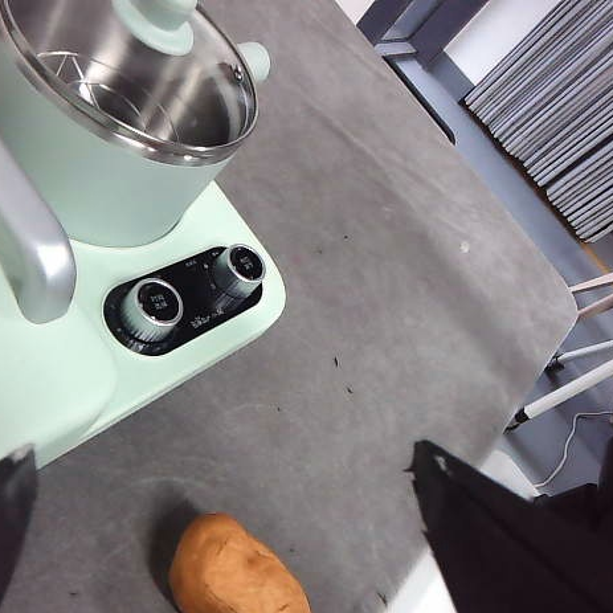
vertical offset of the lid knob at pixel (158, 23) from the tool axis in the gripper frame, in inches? up 4.2
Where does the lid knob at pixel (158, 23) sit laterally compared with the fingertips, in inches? left 1.5
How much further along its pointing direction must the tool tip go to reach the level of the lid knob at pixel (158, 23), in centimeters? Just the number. 25.1
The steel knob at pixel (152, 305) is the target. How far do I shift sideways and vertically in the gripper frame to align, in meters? left 0.044, down 0.045
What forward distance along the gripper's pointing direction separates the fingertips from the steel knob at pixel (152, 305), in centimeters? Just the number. 22.9
